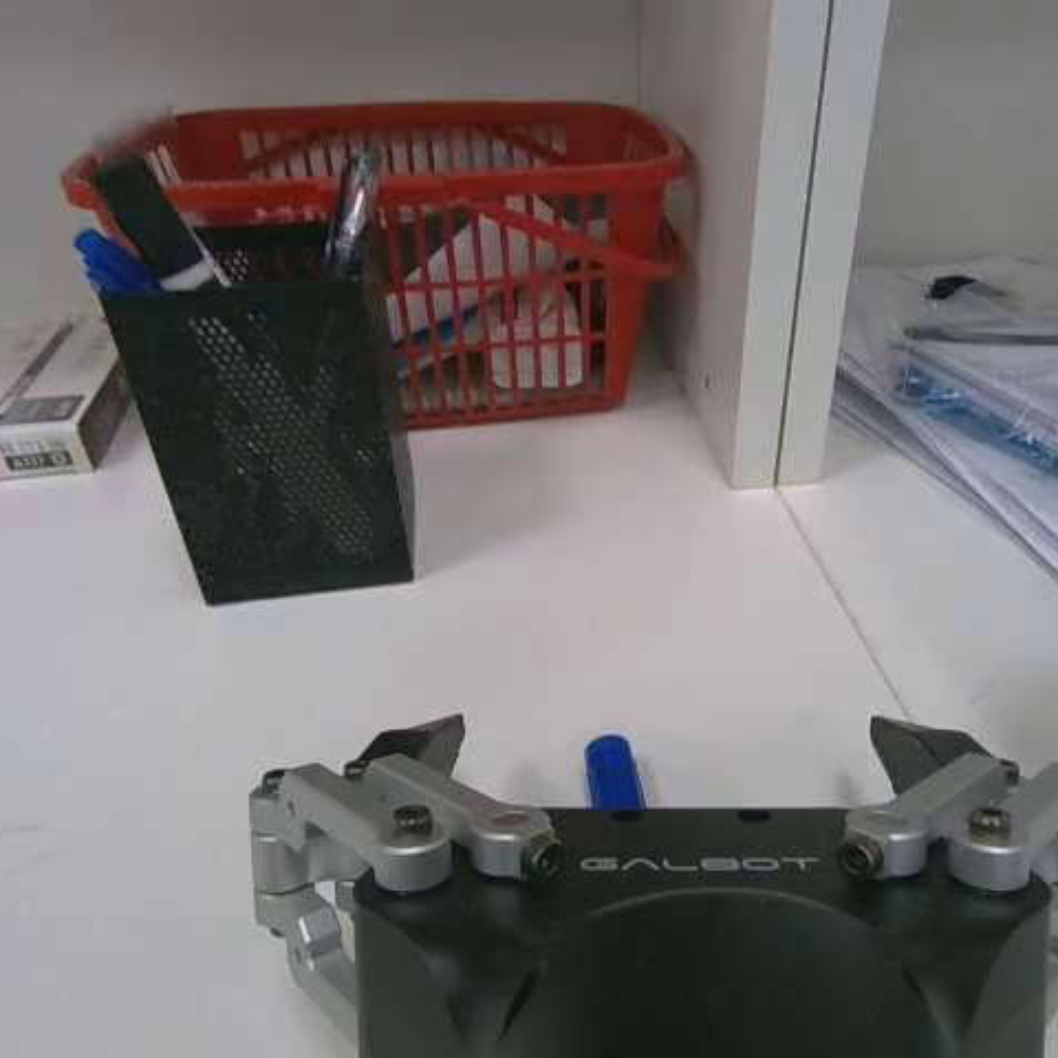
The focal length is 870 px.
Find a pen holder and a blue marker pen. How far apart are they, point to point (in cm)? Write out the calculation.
Pen holder: at (263, 433), depth: about 26.6 cm
Blue marker pen: at (618, 772), depth: about 22.3 cm
Gap across the image: about 14.4 cm
Depth gap = 26.6 - 22.3 = 4.3 cm
Straight-line distance = sqrt(gap across the image^2 + depth gap^2) = sqrt(14.4^2 + 4.3^2) = 15.0 cm
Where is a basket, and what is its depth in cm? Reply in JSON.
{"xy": [486, 243], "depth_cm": 34.7}
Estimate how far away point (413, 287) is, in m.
0.35
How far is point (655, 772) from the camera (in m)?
0.24
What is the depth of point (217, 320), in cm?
24.4
